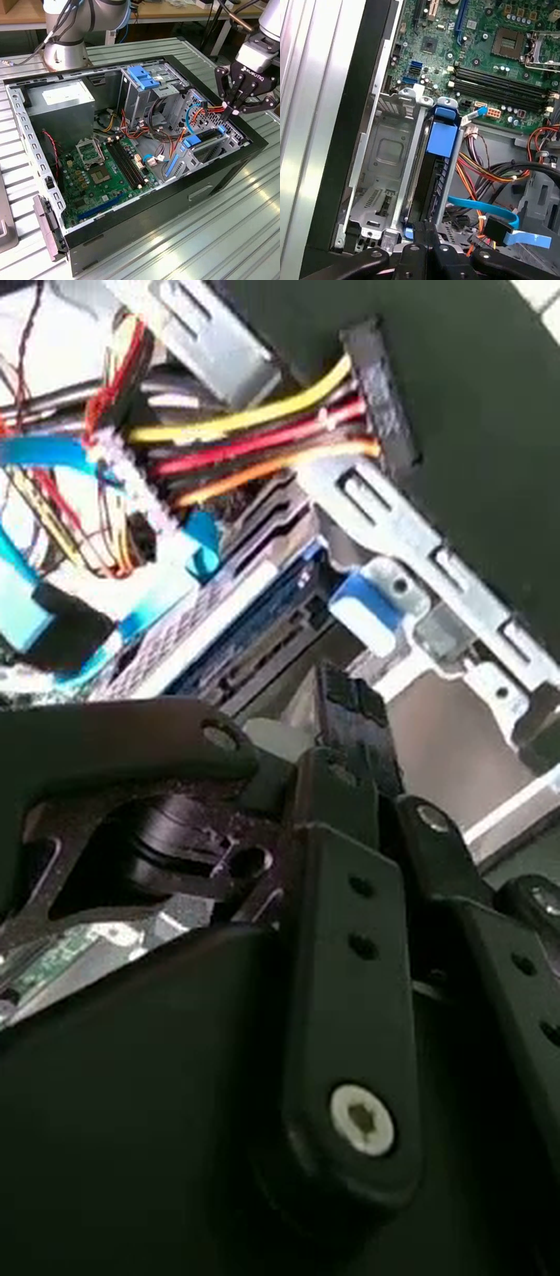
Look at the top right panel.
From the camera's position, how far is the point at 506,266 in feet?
0.324

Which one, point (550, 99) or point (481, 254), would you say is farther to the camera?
point (550, 99)

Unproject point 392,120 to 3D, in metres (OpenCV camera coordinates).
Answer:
(-0.042, -0.030, 0.345)

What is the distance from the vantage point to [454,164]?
205 millimetres

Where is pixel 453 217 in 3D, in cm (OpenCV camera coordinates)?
(4.1, 9.6, 28.5)

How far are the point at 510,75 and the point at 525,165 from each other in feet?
0.439

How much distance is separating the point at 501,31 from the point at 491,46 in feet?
0.087

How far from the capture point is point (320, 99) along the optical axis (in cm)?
34.6

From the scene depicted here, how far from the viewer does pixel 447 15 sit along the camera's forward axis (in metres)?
0.334

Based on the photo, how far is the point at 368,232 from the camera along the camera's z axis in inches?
7.50

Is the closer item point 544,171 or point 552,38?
point 544,171

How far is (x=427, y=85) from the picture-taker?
332 mm

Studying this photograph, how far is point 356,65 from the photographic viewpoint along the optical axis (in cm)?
17.4

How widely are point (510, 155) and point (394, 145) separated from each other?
6.88 inches

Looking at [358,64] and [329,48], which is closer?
[358,64]

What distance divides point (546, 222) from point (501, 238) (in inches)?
9.79

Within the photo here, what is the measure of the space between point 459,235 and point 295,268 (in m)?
0.267

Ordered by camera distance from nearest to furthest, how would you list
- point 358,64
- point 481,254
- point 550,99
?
point 481,254 < point 358,64 < point 550,99

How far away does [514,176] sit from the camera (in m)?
0.296

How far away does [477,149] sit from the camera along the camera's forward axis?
34.7 cm

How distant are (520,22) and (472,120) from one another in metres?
0.154

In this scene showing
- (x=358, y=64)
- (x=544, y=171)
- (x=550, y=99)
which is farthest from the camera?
(x=550, y=99)

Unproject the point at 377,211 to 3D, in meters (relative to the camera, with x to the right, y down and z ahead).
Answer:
(-0.044, 0.074, 0.235)
